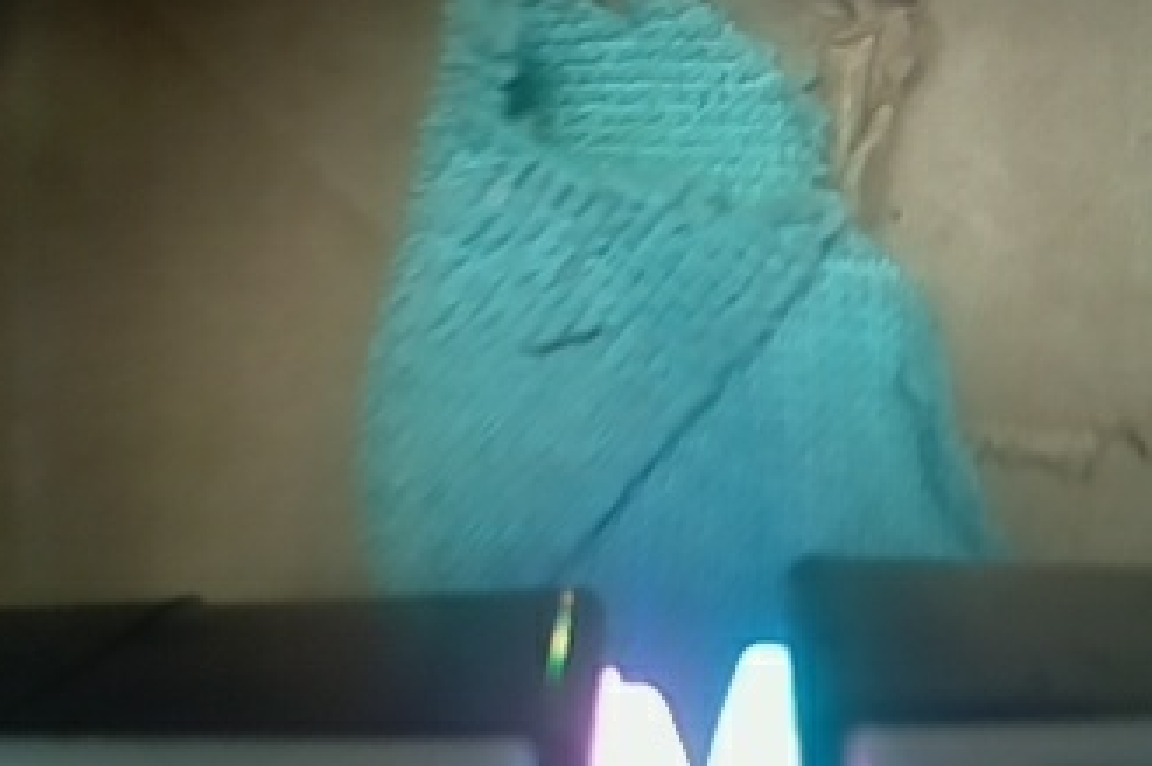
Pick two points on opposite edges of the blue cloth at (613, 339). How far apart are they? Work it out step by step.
Actual size ≈ 5.9 cm
Edges: (391, 294), (950, 408)
Size in pixels = √((950 − 391)² + (408 − 294)²) = 571 px
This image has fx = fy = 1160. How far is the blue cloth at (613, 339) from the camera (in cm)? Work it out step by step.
Depth = focal length × actual size ÷ size in pixels = 1160 × 5.9 ÷ 571 = 12.0 cm
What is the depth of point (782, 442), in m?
0.112
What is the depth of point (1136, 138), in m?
0.114
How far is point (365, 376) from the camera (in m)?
0.123
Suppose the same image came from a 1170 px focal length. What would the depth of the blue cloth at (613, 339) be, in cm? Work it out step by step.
Depth = focal length × actual size ÷ size in pixels = 1170 × 5.9 ÷ 571 = 12.1 cm
